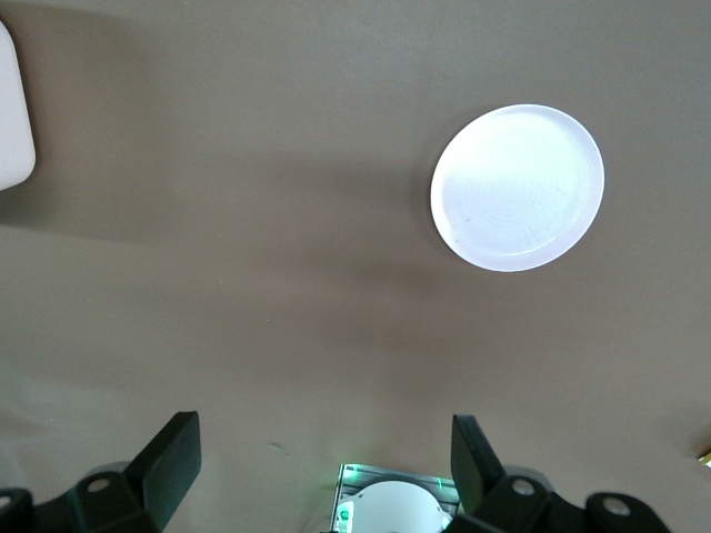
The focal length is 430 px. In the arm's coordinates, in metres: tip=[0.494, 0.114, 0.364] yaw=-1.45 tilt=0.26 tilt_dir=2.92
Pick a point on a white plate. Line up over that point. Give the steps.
White plate: pixel (519, 178)
Where the gripper would land: (373, 207)
Gap right in the picture ≈ 0.163 m
Gap up in the picture ≈ 0.036 m
Picture right, in the arm's axes = (cos(yaw), sin(yaw)) = (cos(-1.45), sin(-1.45)) = (0.121, -0.993)
Picture up, in the arm's axes = (-sin(yaw), cos(yaw)) = (0.993, 0.121)
Move = gap right · picture right + gap up · picture up = 0.163 · (0.121, -0.993) + 0.036 · (0.993, 0.121) = (0.055, -0.158) m
Goal = tip + move = (0.494, 0.114) + (0.055, -0.158) = (0.549, -0.044) m
Length of the move = √(0.055² + (-0.158)²) = 0.167 m
Lined up before moving (within 0.02 m)? 0.167 ≥ 0.02, so no
